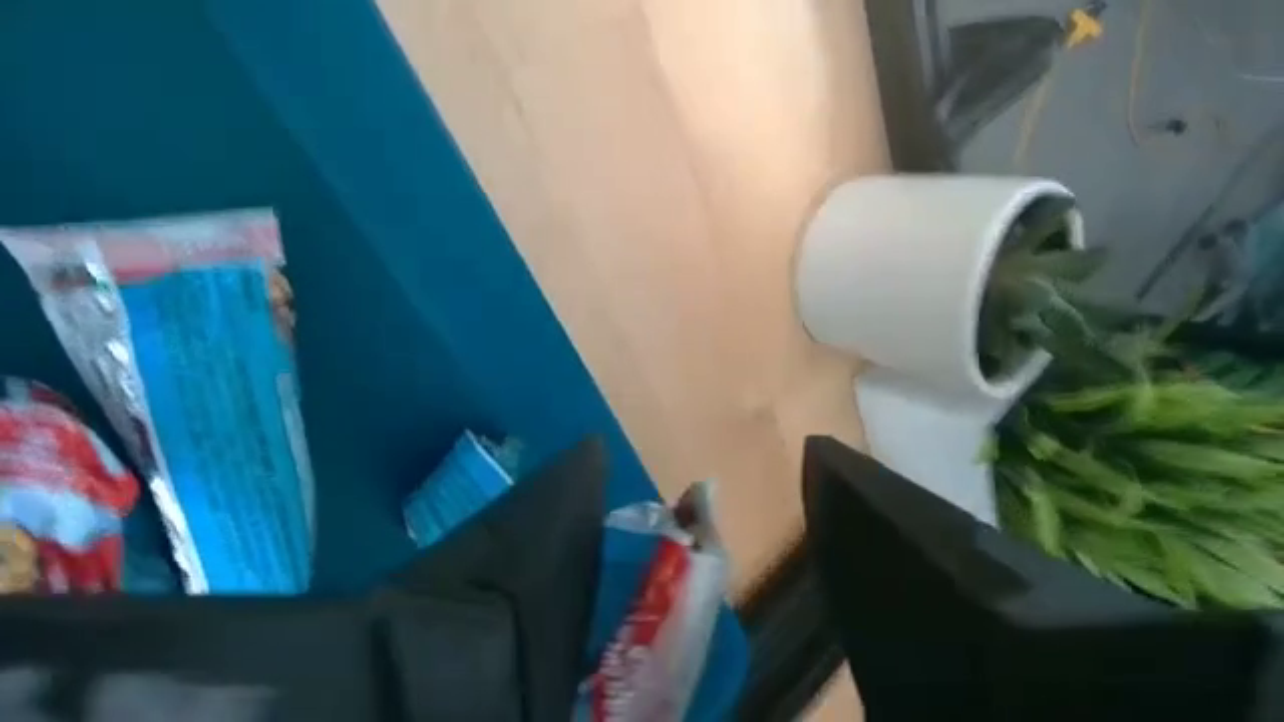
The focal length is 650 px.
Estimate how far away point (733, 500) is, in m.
0.278
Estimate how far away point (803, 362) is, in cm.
28.3
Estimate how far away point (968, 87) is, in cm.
26.1
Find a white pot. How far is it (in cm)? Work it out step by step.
Location: (903, 239)
Opposite edges: (912, 383), (940, 175)
Apparent size = sqrt((940 - 912)^2 + (383 - 175)^2) = 210 px
Actual size ≈ 8.0 cm
Depth = focal length * actual size / apparent size = 650 * 8.0 / 210 = 24.8 cm
